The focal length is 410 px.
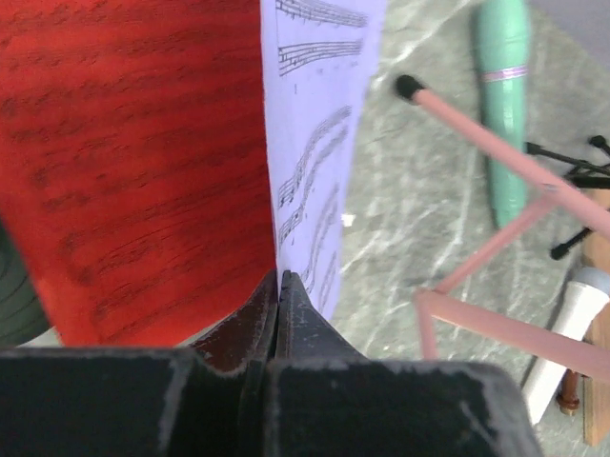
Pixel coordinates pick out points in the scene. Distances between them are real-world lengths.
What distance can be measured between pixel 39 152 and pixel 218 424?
22.5cm

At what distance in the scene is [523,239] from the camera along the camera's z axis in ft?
1.614

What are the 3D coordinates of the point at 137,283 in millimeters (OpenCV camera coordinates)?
(-105, 34, 256)

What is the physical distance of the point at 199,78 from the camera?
26.5 cm

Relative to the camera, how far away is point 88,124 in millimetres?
233

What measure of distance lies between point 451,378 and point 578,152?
613mm

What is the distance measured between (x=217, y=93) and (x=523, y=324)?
0.866 feet

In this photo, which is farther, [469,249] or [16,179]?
[469,249]

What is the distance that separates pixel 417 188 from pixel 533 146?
6.56 inches

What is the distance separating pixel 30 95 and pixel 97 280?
0.107 m

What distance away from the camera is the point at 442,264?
0.419m

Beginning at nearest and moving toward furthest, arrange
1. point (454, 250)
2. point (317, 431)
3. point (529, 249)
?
point (317, 431)
point (454, 250)
point (529, 249)

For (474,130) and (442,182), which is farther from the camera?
(442,182)

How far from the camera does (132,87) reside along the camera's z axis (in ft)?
0.802

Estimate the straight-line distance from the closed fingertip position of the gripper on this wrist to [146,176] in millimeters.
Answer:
148

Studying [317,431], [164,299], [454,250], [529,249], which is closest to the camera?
[317,431]

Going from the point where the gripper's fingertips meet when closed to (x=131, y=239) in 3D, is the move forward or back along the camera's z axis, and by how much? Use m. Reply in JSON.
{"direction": "forward", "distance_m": 0.103}

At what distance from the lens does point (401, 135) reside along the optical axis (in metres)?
0.366

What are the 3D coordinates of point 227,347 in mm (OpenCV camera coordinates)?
(-15, 23, 79)

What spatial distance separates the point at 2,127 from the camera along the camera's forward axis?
0.208 meters

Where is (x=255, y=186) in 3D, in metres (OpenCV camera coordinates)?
(-0.035, -0.031, 0.297)

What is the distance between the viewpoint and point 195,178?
27.3 centimetres

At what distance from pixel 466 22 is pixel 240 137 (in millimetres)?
260

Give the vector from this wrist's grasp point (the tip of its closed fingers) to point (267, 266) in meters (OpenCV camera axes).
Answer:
(-0.021, 0.010, 0.162)

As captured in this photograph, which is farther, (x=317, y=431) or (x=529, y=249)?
(x=529, y=249)

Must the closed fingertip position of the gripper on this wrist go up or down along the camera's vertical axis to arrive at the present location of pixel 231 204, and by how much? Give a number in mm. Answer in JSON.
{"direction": "up", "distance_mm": 35}

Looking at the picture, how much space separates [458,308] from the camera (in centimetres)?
32.8
